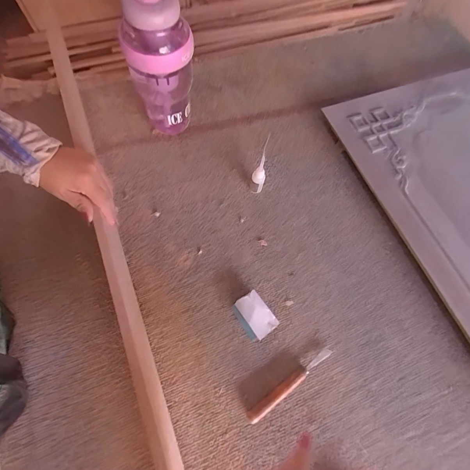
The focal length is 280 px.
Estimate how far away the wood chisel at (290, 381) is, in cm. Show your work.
Edge pixels: (248, 421), (327, 347)
Actual size: about 16.0 cm
Apparent size = sqrt((327 - 248)^2 + (421 - 347)^2) = 108 px
Depth = focal length * actual size / apparent size = 280 * 16.0 / 108 = 41.5 cm
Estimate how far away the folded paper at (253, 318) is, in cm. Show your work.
Edge pixels: (240, 298), (267, 335)
Actual size: about 7.3 cm
Apparent size = sqrt((267 - 240)^2 + (335 - 298)^2) = 46 px
Depth = focal length * actual size / apparent size = 280 * 7.3 / 46 = 44.4 cm
